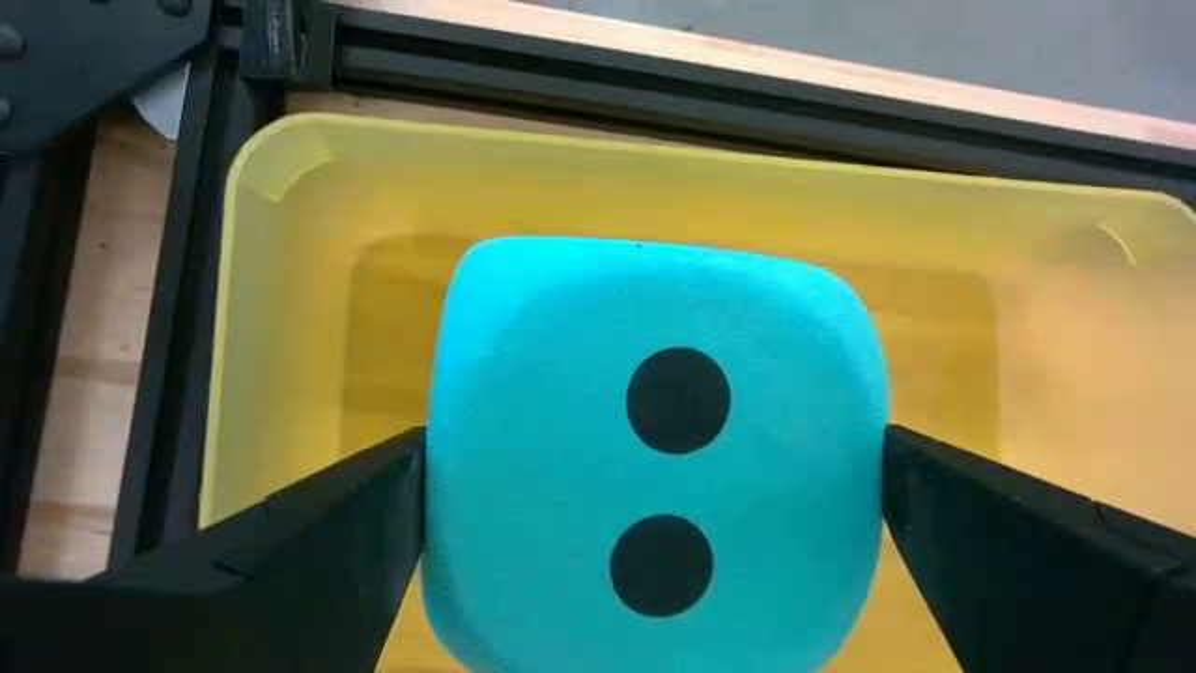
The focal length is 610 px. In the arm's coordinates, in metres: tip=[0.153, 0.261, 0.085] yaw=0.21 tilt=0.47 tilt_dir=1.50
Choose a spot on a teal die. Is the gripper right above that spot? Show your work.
Teal die: pixel (653, 449)
Where the gripper would land: (659, 447)
Error right in the picture ~ -0.004 m
Error up in the picture ~ 0.001 m
Picture right, in the arm's axes = (cos(yaw), sin(yaw)) = (cos(0.21), sin(0.21)) = (0.978, 0.208)
Picture up, in the arm's axes = (-sin(yaw), cos(yaw)) = (-0.208, 0.978)
Move = error right * picture right + error up * picture up = -0.004 * (0.978, 0.208) + 0.001 * (-0.208, 0.978) = (-0.004, 0.000) m
Target = tip + move = (0.153, 0.261) + (-0.004, 0.000) = (0.149, 0.261) m
Length of the move = sqrt((-0.004)**2 + 0.000**2) = 0.004 m
Lined up (within 0.02 m)? 0.004 < 0.02, so yes
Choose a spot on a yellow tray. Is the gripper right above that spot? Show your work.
Yellow tray: pixel (281, 187)
Where the gripper would land: (659, 447)
Error right in the picture ~ -0.083 m
Error up in the picture ~ 0.061 m
Picture right, in the arm's axes = (cos(yaw), sin(yaw)) = (cos(0.21), sin(0.21)) = (0.978, 0.208)
Picture up, in the arm's axes = (-sin(yaw), cos(yaw)) = (-0.208, 0.978)
Move = error right * picture right + error up * picture up = -0.083 * (0.978, 0.208) + 0.061 * (-0.208, 0.978) = (-0.094, 0.042) m
Target = tip + move = (0.153, 0.261) + (-0.094, 0.042) = (0.059, 0.303) m
Length of the move = sqrt((-0.094)**2 + 0.042**2) = 0.103 m
Lined up (within 0.02 m)? 0.103 >= 0.02, so no
